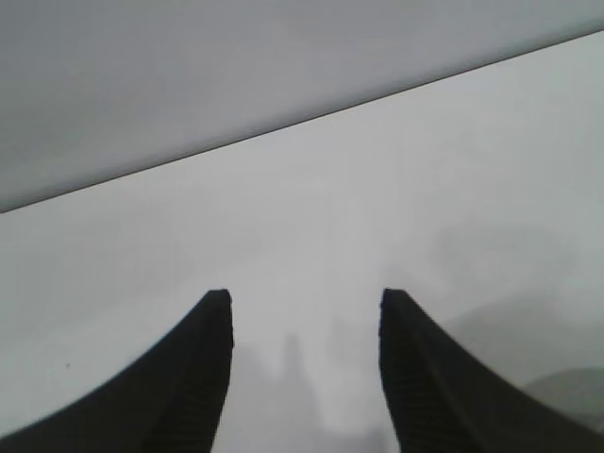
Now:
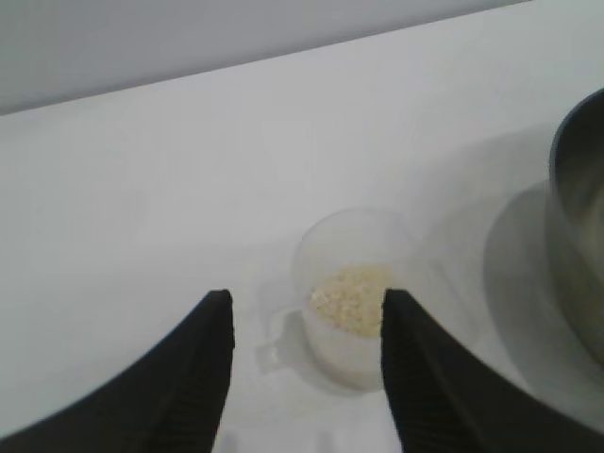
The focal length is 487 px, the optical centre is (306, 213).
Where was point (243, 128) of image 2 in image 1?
[161, 309]
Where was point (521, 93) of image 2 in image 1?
[503, 243]
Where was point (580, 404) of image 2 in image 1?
out of view
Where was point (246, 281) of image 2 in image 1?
out of view
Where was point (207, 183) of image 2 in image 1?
hidden
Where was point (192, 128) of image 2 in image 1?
[92, 309]
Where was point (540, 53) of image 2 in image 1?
[529, 164]
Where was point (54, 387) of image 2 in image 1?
out of view
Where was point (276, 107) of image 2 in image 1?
[203, 265]
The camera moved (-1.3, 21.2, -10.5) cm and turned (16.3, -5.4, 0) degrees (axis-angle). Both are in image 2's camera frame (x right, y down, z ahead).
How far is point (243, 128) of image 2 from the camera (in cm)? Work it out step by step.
In image 1: (161, 309)
Lens distortion: small
With the camera's turn undone = (161, 309) rotated by (-16.3, 5.4, 0) degrees = (198, 461)
Shift in y = 461 − 128 = 333 px
Pixels from centre = 461 − 213 = 248 px
Depth = (focal length × move down − pixels from centre × move ahead) / shift = (487 × 21.2 − 248 × (-10.5)) / 333 = (10324.4 − (-2604)) / 333 = 12928.4 / 333 = 38.8 cm
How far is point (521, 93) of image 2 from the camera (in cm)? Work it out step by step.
In image 1: (503, 243)
Lens distortion: small
With the camera's turn undone = (503, 243) rotated by (-16.3, 5.4, 0) degrees = (574, 394)
Shift in y = 394 − 93 = 301 px
Pixels from centre = 394 − 213 = 181 px
Depth = (focal length × move down − pixels from centre × move ahead) / shift = (487 × 21.2 − 181 × (-10.5)) / 301 = (10324.4 − (-1900.5)) / 301 = 12224.9 / 301 = 40.6 cm
